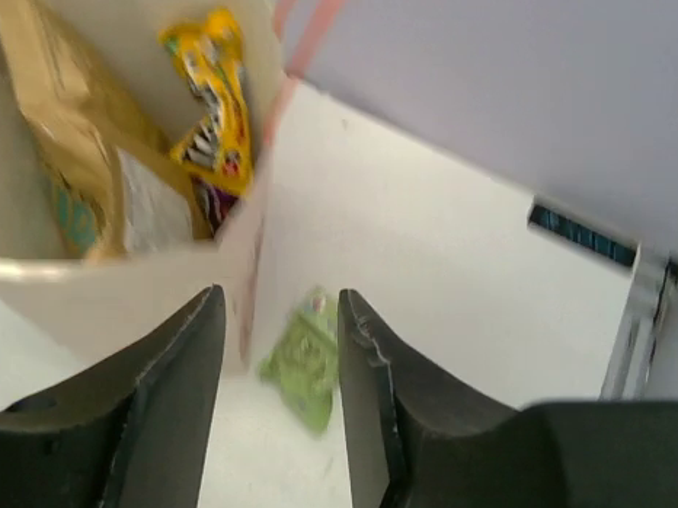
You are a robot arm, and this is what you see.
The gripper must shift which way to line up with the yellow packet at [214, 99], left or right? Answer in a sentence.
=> Measured against the claw, the yellow packet at [214, 99] lies left.
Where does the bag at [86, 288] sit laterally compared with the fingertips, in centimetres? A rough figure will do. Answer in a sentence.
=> I need to move sideways to line up with the bag at [86, 288], and the move is 10 cm to the left.
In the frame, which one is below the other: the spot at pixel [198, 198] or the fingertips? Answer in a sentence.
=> In the frame, the fingertips are below the spot at pixel [198, 198].
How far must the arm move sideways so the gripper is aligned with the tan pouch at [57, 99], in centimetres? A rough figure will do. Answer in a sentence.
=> The side-to-side move that centers the gripper on the tan pouch at [57, 99] is 13 cm to the left.
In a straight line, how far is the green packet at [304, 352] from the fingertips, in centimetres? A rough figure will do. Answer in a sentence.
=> Distance from the claw tips to the green packet at [304, 352] is estimated at 34 cm.
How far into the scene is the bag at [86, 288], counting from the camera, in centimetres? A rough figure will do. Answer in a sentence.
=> The camera's distance to the bag at [86, 288] comes out to 26 cm.
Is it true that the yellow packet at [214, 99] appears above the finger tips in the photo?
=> Yes.
